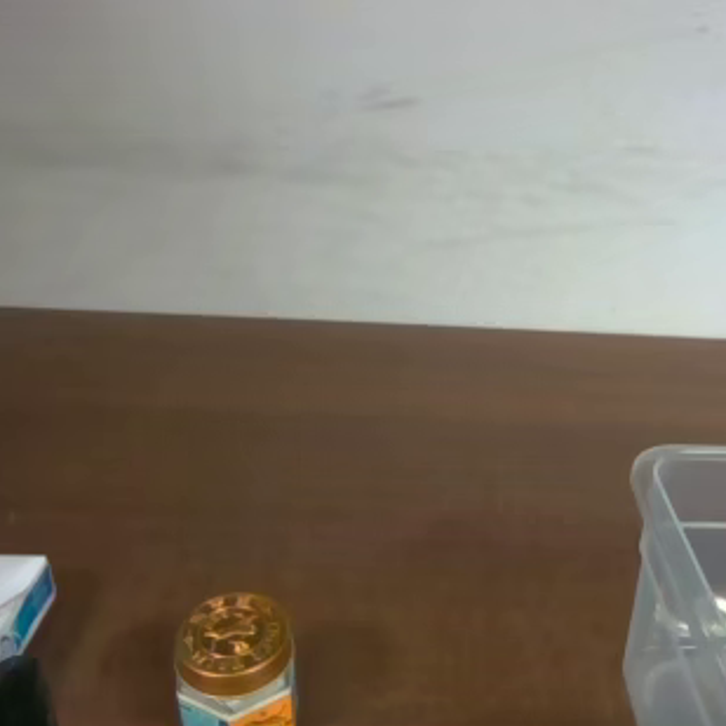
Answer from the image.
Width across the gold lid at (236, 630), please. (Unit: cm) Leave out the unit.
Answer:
3.9
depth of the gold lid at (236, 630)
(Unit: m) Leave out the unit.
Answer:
0.262
